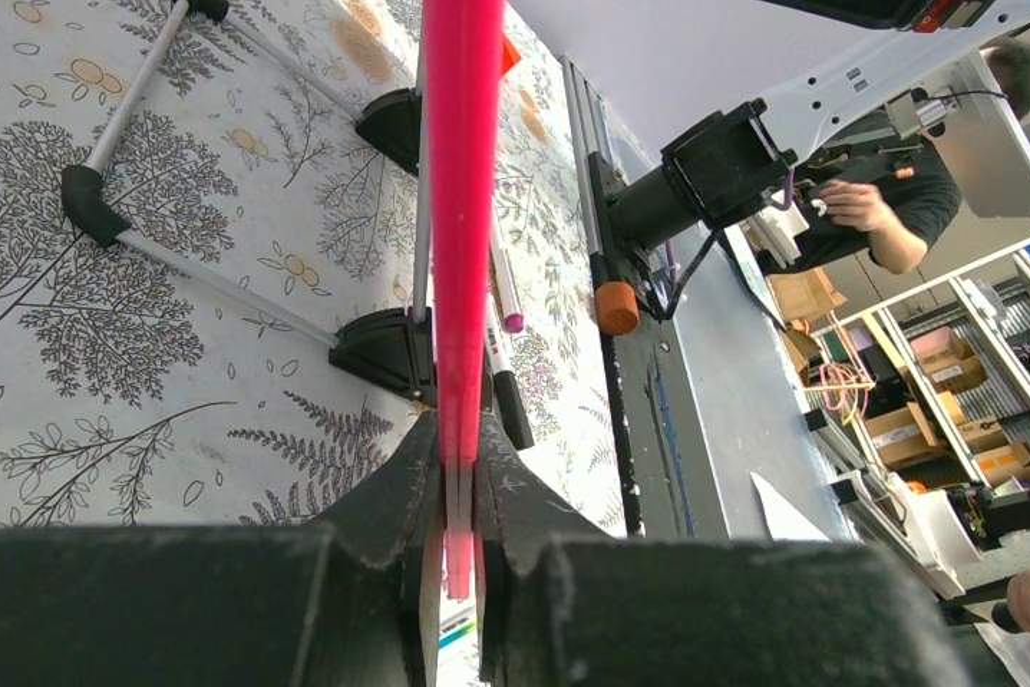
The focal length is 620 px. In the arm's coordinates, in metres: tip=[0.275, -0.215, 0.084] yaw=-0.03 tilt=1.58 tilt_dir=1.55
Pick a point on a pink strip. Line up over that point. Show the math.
Pink strip: at (461, 45)
Going straight down, the gripper lands at: (285, 526)
Error right in the image ~ -0.070 m (as if seen from straight overhead; perspective puts the point's pixel right of the landing spot)
Error up in the image ~ -0.030 m (as if seen from straight overhead; perspective puts the point's pixel above the landing spot)
Image right, in the arm's axes = (cos(yaw), sin(yaw)) = (cos(-0.03), sin(-0.03)) = (1.000, -0.030)
Image up, in the arm's axes = (-sin(yaw), cos(yaw)) = (0.030, 1.000)
Move = error right * image right + error up * image up = -0.070 * (1.000, -0.030) + (-0.030) * (0.030, 1.000) = (-0.071, -0.028) m
New position = tip + move = (0.275, -0.215) + (-0.071, -0.028) = (0.204, -0.243) m
Length of the move = sqrt((-0.071)**2 + (-0.028)**2) = 0.076 m
Lined up before the move (within 0.02 m)? 0.076 >= 0.02, so no
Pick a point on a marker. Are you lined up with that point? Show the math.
Marker: at (507, 393)
Going straight down, the gripper lands at: (285, 526)
Error right in the image ~ 0.100 m
Error up in the image ~ 0.100 m
Image right, in the arm's axes = (cos(yaw), sin(yaw)) = (cos(-0.03), sin(-0.03)) = (1.000, -0.030)
Image up, in the arm's axes = (-sin(yaw), cos(yaw)) = (0.030, 1.000)
Move = error right * image right + error up * image up = 0.100 * (1.000, -0.030) + 0.100 * (0.030, 1.000) = (0.103, 0.097) m
New position = tip + move = (0.275, -0.215) + (0.103, 0.097) = (0.378, -0.118) m
Length of the move = sqrt(0.103**2 + 0.097**2) = 0.141 m
Lined up (within 0.02 m)? 0.141 >= 0.02, so no
